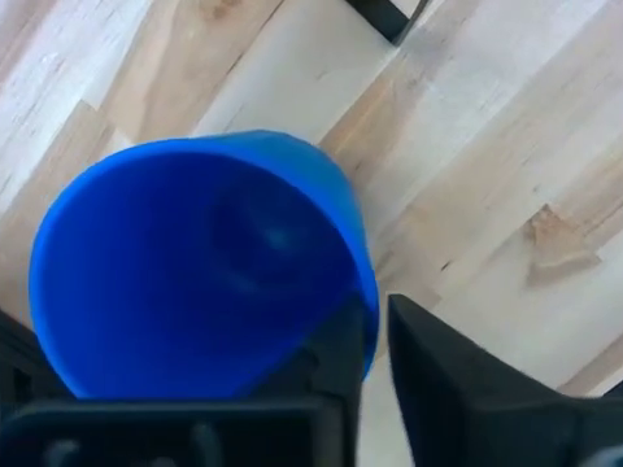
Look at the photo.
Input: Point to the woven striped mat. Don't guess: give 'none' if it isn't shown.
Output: none
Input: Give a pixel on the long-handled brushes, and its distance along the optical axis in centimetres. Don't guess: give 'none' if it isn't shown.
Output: none
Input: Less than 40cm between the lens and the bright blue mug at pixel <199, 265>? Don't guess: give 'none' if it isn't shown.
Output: yes
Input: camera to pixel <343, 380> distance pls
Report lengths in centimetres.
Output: It's 6.2cm away.
